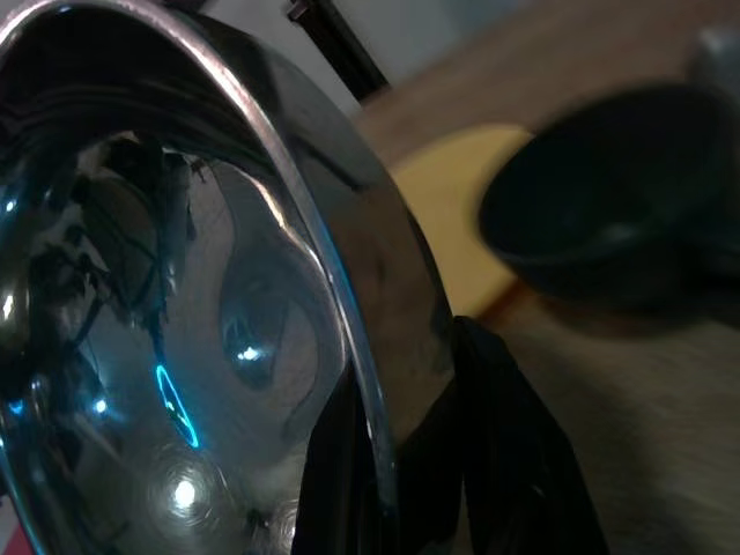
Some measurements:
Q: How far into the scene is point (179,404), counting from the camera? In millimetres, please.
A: 166 mm.
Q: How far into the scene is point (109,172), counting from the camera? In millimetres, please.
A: 145 mm.
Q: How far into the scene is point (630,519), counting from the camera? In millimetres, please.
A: 154 mm.
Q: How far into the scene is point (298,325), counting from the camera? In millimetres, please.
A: 131 mm.
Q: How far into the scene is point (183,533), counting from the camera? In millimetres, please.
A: 165 mm.
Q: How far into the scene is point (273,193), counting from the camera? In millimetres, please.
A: 123 mm.
